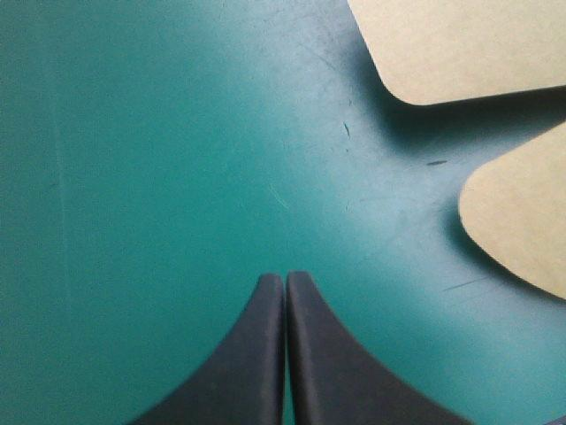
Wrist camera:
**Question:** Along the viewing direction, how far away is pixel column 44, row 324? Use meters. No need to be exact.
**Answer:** roughly 0.25 meters

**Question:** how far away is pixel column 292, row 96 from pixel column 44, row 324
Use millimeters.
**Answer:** roughly 192 millimeters

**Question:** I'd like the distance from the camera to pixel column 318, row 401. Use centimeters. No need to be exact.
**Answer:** roughly 6 centimeters

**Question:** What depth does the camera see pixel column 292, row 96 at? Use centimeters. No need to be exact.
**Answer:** roughly 24 centimeters

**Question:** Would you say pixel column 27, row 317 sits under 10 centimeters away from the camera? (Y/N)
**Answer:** N

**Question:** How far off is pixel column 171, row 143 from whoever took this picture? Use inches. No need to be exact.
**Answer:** roughly 10 inches

